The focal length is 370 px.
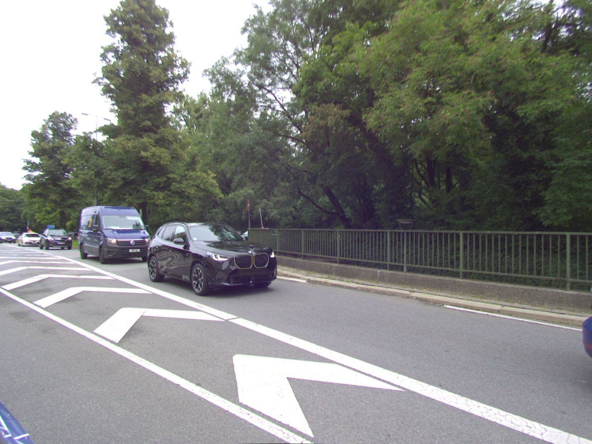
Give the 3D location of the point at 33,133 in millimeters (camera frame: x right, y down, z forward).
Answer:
(-32161, -10509, 44127)

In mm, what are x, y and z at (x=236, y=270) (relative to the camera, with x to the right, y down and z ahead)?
(-1328, 1045, 8125)

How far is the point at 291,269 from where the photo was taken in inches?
493

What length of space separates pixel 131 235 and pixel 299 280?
9.23 metres

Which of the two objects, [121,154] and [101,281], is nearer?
[101,281]

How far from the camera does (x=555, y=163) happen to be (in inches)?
436

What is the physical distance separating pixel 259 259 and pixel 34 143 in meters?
49.8

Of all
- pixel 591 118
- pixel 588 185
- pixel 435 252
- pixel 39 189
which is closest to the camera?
pixel 588 185

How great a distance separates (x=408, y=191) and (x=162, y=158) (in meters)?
19.4

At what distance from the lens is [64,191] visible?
149 ft

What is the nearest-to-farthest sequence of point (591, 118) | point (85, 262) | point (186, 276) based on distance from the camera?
point (186, 276) < point (591, 118) < point (85, 262)

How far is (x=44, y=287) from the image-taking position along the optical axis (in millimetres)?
9456

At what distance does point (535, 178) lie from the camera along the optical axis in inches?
449

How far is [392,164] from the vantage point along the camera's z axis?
53.4 ft

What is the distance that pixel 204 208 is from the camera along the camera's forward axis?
68711 millimetres

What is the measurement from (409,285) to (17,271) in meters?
13.9

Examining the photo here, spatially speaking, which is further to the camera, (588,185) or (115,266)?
(115,266)

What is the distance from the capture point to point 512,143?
11655mm

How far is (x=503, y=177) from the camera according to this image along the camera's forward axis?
1192 centimetres

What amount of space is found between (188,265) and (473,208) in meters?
11.1

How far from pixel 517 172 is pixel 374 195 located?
33.1 feet

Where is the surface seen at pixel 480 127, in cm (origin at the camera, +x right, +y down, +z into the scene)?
(435, -219, 888)

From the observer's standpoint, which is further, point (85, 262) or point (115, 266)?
point (85, 262)
